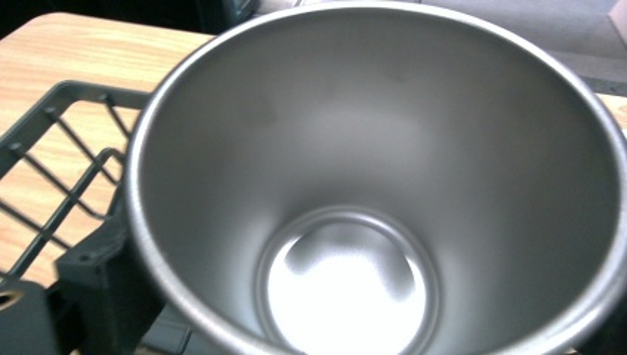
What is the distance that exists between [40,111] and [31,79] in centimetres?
25.0

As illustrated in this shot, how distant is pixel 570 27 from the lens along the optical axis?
66.30 inches

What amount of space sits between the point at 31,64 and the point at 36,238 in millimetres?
284

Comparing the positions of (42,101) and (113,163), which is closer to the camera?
(42,101)

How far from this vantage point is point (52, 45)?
34.1cm

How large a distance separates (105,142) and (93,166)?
11.6 cm

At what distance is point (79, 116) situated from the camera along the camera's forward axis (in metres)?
0.277

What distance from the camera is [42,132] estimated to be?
0.129m

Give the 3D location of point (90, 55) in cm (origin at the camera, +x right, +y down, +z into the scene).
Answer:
(-23.1, -12.7, 33.2)

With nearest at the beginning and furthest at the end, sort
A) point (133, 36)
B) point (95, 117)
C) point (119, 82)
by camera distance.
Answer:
point (95, 117), point (119, 82), point (133, 36)

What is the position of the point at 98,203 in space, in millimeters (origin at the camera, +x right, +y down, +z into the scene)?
(-152, 19, 227)

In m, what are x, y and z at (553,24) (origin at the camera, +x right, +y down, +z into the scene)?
(1.294, -0.821, 1.714)

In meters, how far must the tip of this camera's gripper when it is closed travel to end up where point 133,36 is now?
0.357

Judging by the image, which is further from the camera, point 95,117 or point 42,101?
point 95,117

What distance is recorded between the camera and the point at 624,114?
27.6 centimetres

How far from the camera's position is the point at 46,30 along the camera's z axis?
0.358 m

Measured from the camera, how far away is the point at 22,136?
0.401 feet

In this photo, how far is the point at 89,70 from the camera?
316 mm

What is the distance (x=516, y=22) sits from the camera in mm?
1760

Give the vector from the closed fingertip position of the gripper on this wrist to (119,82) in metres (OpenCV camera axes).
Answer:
(-0.195, -0.098, 0.194)

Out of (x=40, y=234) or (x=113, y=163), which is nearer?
(x=40, y=234)

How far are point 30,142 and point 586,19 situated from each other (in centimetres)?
227.4

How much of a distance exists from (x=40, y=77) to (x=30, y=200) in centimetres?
15.4

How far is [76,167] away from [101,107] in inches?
2.76

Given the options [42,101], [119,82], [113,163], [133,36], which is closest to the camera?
[42,101]
